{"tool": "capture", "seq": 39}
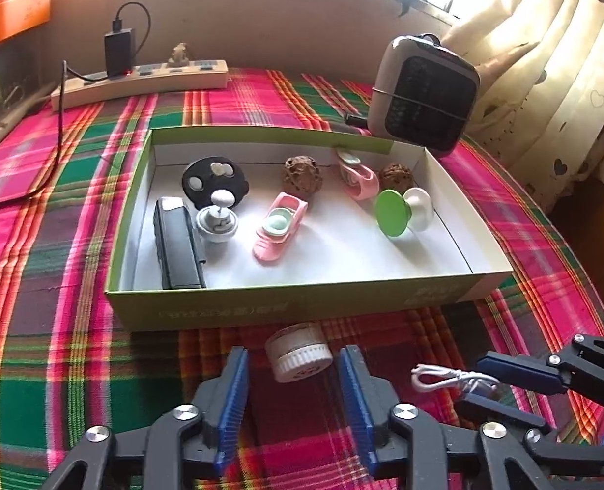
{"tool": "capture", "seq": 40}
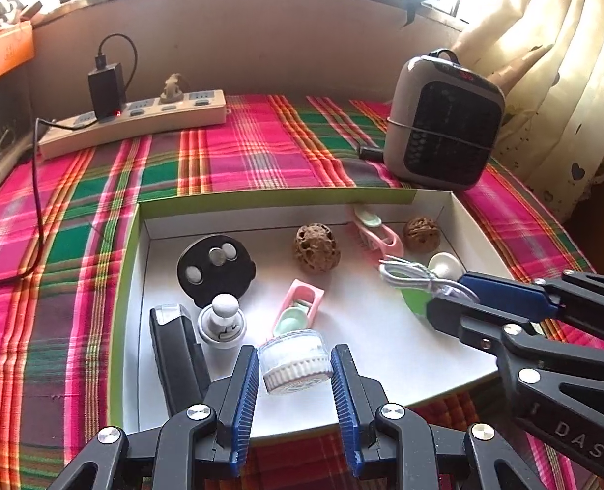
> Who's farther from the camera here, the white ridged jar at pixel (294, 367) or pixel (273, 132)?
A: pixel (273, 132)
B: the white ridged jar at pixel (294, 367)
A
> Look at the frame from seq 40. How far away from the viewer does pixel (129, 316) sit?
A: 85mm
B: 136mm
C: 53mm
B
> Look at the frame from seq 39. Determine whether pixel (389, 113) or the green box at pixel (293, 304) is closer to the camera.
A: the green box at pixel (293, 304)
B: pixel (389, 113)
A
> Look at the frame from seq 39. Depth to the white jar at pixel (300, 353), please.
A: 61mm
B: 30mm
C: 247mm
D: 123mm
D
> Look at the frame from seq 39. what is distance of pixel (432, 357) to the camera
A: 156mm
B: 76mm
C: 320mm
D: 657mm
A
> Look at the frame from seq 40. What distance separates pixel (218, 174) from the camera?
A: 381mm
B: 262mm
B
